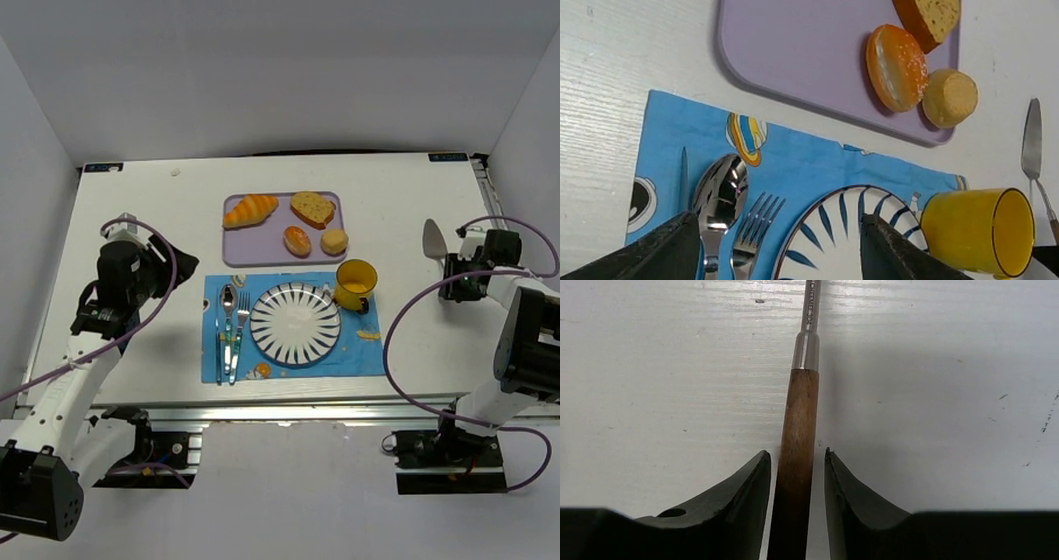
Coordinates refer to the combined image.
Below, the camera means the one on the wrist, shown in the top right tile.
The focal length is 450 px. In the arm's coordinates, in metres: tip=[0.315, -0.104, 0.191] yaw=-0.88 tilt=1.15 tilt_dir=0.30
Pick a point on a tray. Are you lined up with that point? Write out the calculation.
Tray: pixel (780, 23)
Going straight down, the gripper lands at: (611, 225)
Gap right in the picture ≈ 0.125 m
Gap up in the picture ≈ 0.170 m
Picture right, in the arm's axes = (cos(yaw), sin(yaw)) = (cos(-0.88), sin(-0.88)) = (0.637, -0.771)
Picture up, in the arm's axes = (-sin(yaw), cos(yaw)) = (0.771, 0.637)
Move = gap right × picture right + gap up × picture up = 0.125 × (0.637, -0.771) + 0.170 × (0.771, 0.637) = (0.211, 0.012) m
Goal = tip + move = (0.315, -0.104) + (0.211, 0.012) = (0.526, -0.092) m
Length of the move = √(0.211² + 0.012²) = 0.211 m
Lined up (within 0.02 m)? 0.211 ≥ 0.02, so no
